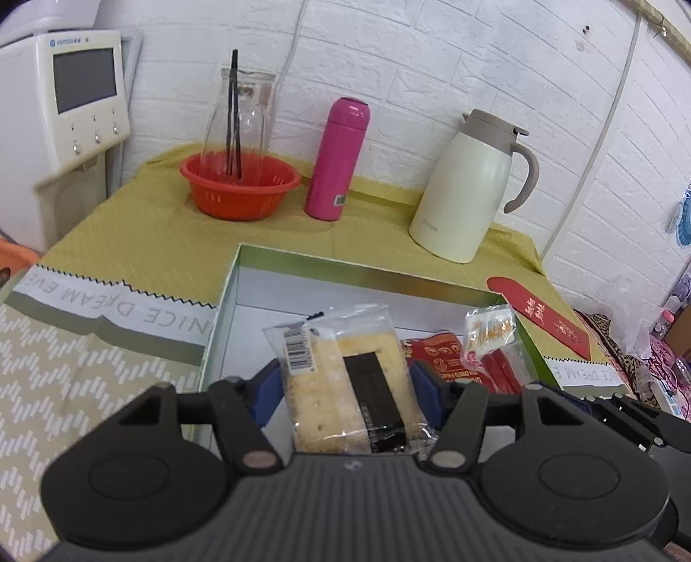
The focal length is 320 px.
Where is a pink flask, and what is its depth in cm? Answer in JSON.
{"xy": [337, 159], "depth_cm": 46.6}
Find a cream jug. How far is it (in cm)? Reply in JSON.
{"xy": [471, 186], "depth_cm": 47.7}
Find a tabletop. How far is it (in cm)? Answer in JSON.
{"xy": [151, 234], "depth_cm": 34.2}
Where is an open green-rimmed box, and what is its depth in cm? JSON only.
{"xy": [302, 258], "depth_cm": 27.7}
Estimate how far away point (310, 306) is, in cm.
31.1
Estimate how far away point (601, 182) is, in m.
0.588
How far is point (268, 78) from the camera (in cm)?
34.2
